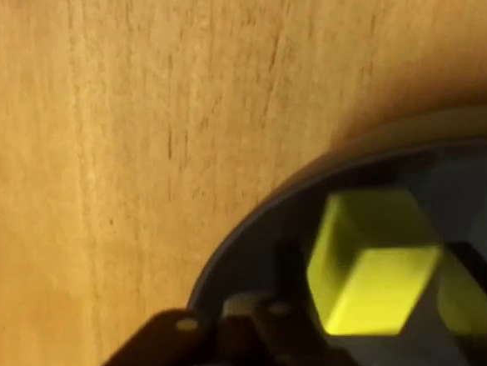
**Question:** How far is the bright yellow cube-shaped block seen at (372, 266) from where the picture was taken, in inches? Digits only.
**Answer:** 6.3

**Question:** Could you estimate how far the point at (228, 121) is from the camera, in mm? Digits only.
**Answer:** 212

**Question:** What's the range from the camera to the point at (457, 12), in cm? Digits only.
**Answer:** 17.3

